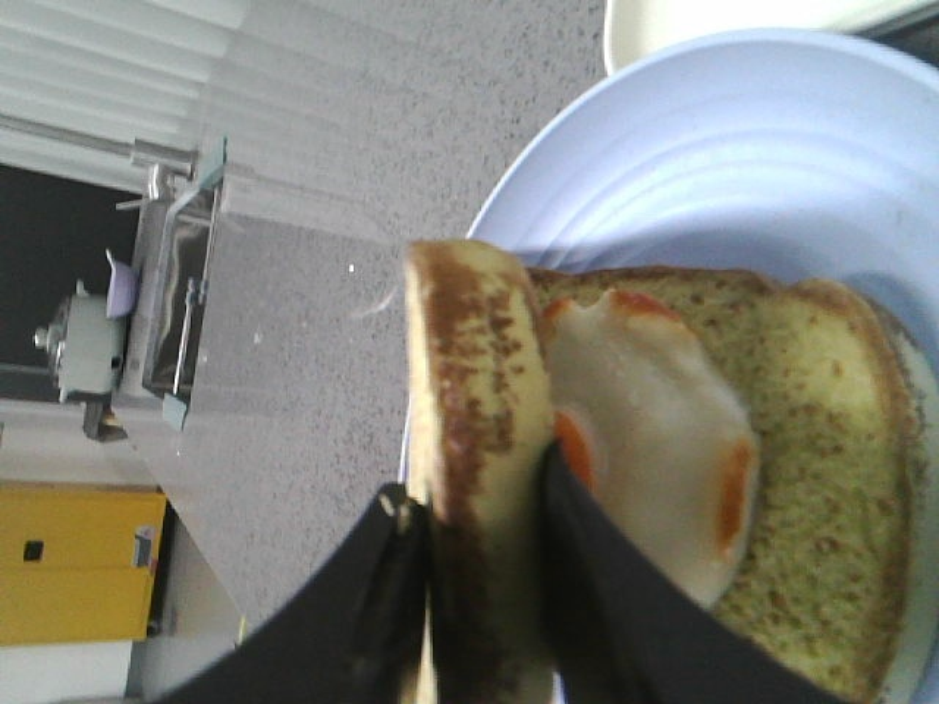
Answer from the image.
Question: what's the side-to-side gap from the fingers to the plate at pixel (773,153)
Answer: 66 millimetres right

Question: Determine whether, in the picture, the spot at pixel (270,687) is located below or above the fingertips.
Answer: below

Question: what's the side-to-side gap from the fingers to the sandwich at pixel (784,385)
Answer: 58 millimetres right

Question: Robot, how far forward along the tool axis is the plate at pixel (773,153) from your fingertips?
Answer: 70 millimetres

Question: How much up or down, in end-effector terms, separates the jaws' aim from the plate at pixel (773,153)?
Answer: 52 millimetres up

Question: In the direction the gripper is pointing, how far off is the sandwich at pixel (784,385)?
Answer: 31 millimetres

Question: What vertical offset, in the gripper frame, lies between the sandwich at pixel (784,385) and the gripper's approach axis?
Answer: 12 millimetres up

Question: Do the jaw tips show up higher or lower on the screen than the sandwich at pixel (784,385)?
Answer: lower

